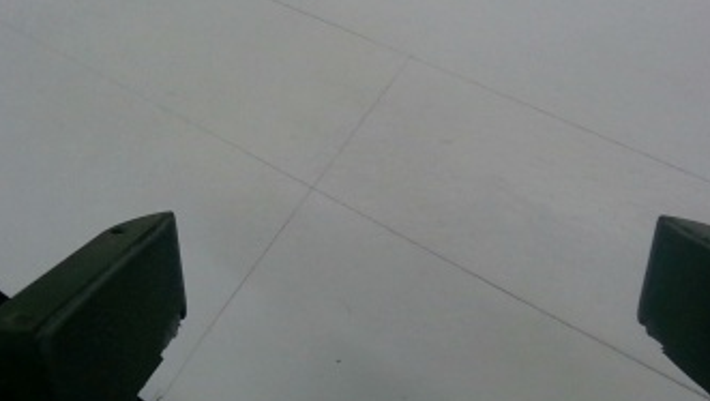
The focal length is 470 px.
Question: Could you estimate how far point (215, 149) is from the camera?
[a] 23.0 cm
[b] 12.4 cm
Answer: a

Question: Quick one: depth of point (503, 290)?
[a] 37.4 cm
[b] 19.0 cm
Answer: b

Question: What depth does the camera see point (419, 269) at?
[a] 39.7 cm
[b] 19.6 cm
Answer: b

Question: Give me the range from the camera to point (481, 243).
[a] 20.0 cm
[b] 42.1 cm
[c] 29.0 cm
[d] 13.7 cm
Answer: a

